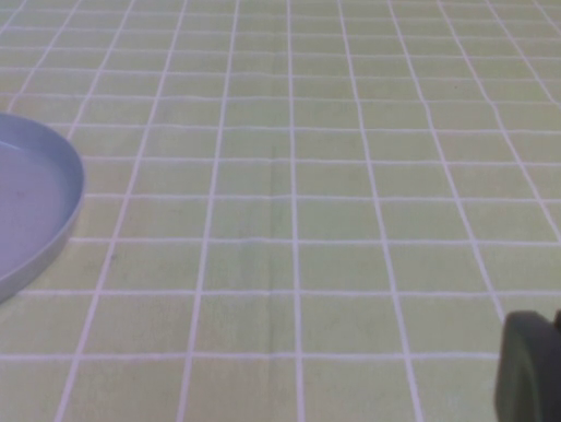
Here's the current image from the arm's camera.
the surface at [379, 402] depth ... 287 mm
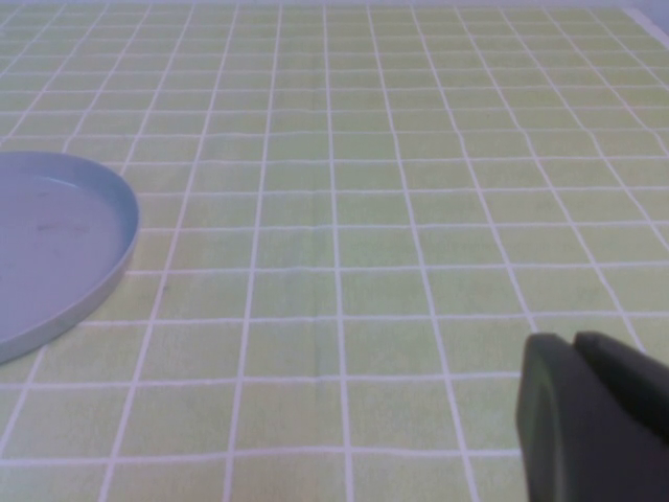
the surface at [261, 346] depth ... 328 mm
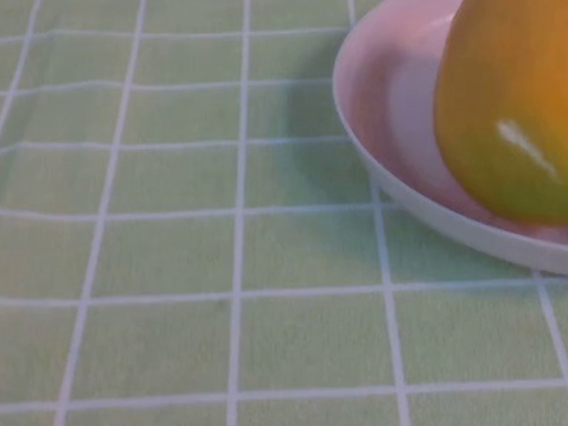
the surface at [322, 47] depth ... 396 mm
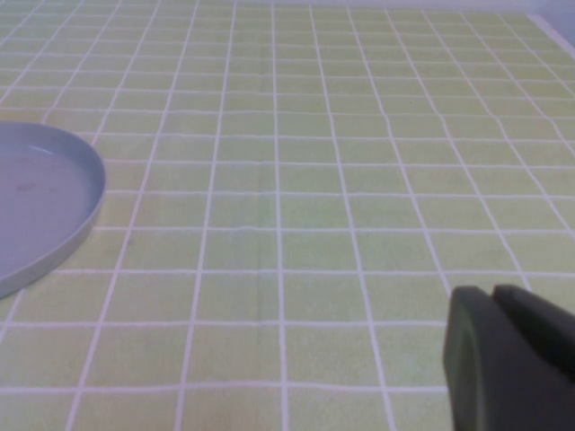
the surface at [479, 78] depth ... 584 mm
